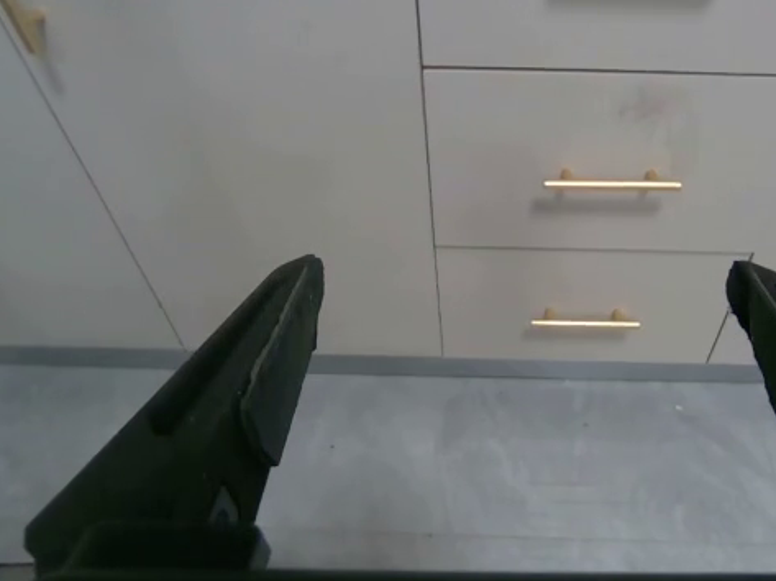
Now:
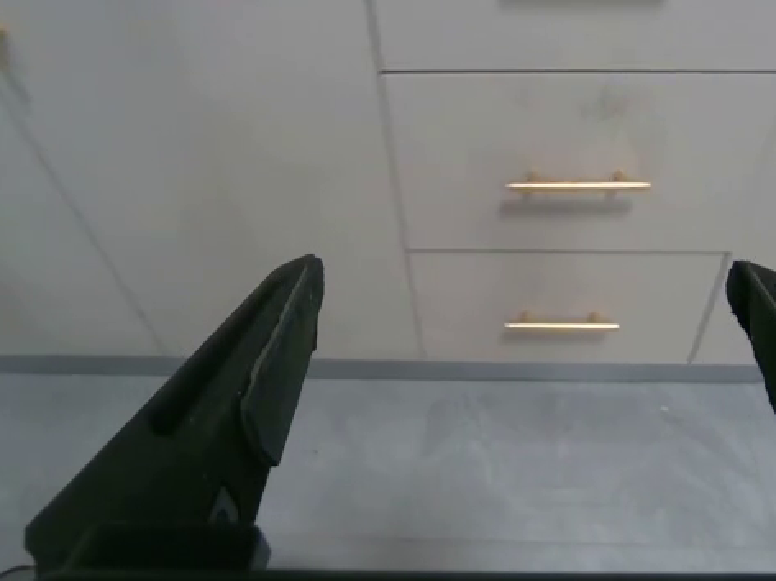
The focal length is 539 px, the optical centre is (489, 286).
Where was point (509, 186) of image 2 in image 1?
[543, 184]
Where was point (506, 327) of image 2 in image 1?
[529, 324]
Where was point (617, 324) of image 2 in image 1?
[639, 322]
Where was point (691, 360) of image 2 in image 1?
[709, 359]
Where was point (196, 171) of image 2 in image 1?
[226, 161]
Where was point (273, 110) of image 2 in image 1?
[310, 102]
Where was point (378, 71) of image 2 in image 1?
[421, 66]
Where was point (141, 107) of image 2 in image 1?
[177, 95]
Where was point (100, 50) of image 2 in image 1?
[140, 36]
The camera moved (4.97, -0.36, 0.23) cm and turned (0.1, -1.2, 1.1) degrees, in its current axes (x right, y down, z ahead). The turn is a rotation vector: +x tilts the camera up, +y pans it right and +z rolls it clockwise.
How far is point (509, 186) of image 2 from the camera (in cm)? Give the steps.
In image 1: (543, 184)
Lens distortion: small
Without the rotation = (543, 184) rotated by (-0.1, 1.2, -1.1) degrees = (552, 184)
Shift in x = 552 - 509 = 43 px
Pixels from centre = 552 - 489 = 63 px
Depth = (focal length * move right - pixels from centre * move ahead) / shift = (539 * 4.97 - 63 * 0.23) / 43 = (2678.83 - 14.49) / 43 = 2664.34 / 43 = 62.0 cm
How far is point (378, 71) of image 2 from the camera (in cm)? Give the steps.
In image 1: (421, 66)
Lens distortion: small
Without the rotation = (421, 66) rotated by (-0.1, 1.2, -1.1) degrees = (428, 69)
Shift in x = 428 - 378 = 50 px
Pixels from centre = 428 - 489 = -61 px
Depth = (focal length * move right - pixels from centre * move ahead) / shift = (539 * 4.97 - (-61) * 0.23) / 50 = (2678.83 - (-14.03)) / 50 = 2692.86 / 50 = 53.9 cm
